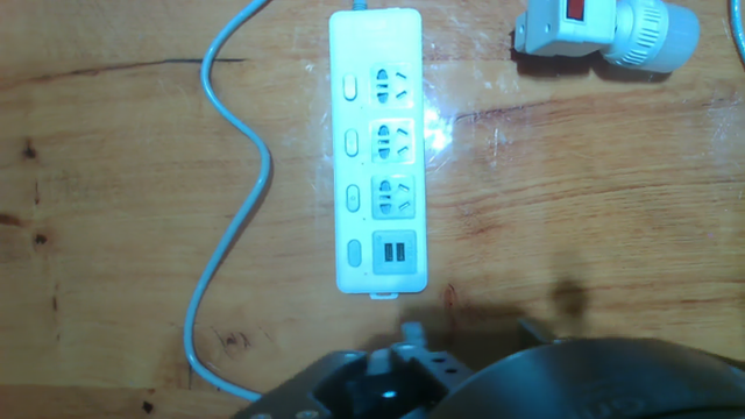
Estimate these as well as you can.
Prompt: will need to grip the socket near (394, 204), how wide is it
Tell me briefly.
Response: It's about 3.2 cm across.

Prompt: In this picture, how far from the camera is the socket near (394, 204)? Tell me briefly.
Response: The socket near (394, 204) sits about 39.7 cm away.

